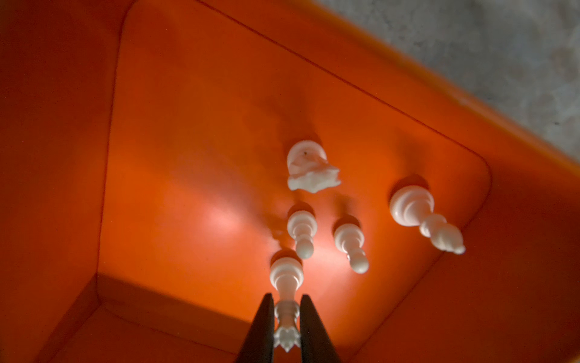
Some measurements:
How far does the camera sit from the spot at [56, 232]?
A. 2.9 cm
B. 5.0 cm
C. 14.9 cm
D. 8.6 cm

D

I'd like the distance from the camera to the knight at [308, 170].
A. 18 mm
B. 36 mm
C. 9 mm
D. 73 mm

D

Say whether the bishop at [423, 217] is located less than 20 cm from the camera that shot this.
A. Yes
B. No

A

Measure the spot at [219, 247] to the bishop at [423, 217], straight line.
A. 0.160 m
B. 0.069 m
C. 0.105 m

C

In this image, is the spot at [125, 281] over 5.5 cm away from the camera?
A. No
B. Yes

B

